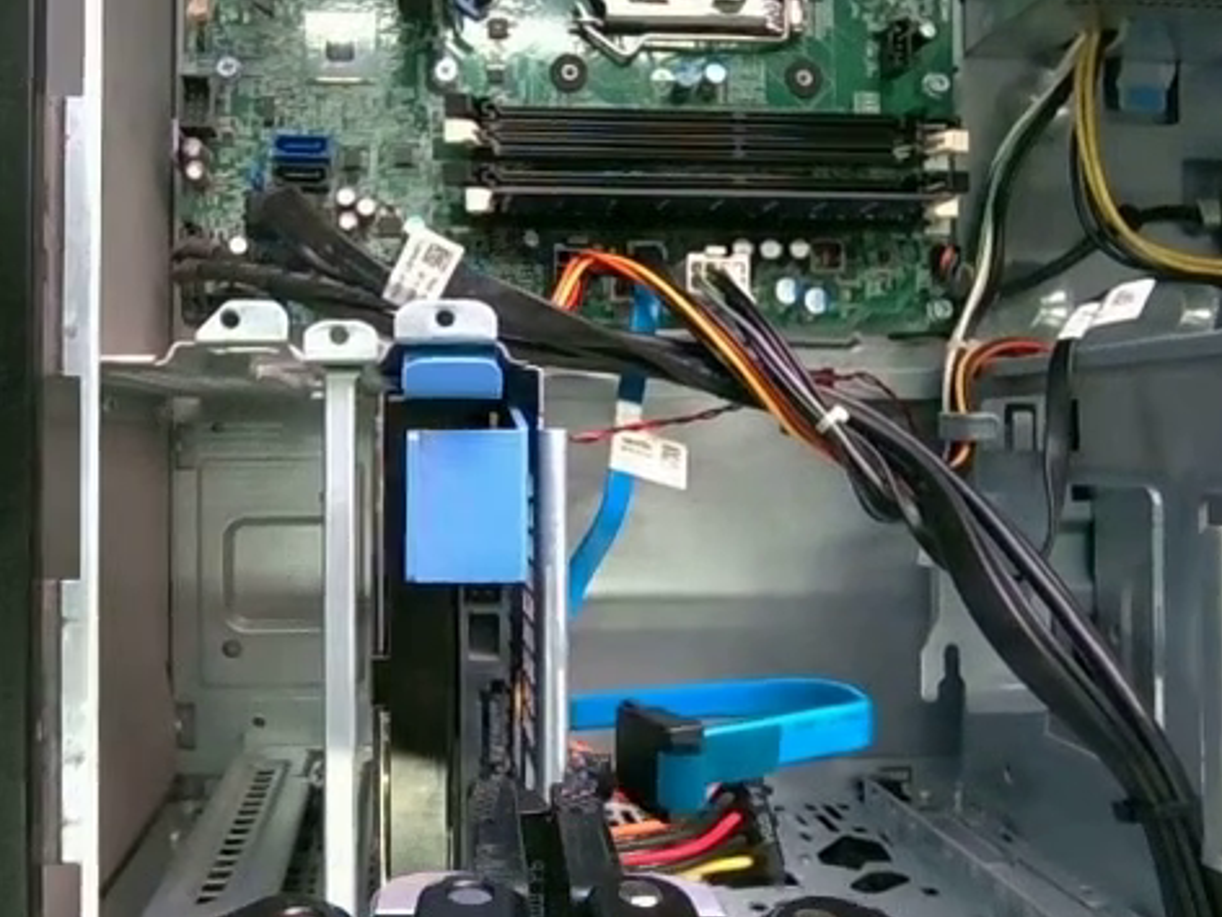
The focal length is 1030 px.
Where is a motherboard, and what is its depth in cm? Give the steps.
Position in the image: (534, 22)
Endpoints: (179, 63), (954, 63)
Apparent size = 954 - 179 = 775 px
Actual size ≈ 24.3 cm
Depth = focal length · actual size / apparent size = 1030 · 24.3 / 775 = 32.3 cm
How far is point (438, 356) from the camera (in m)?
0.176
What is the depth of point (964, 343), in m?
0.310
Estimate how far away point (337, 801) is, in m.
0.175
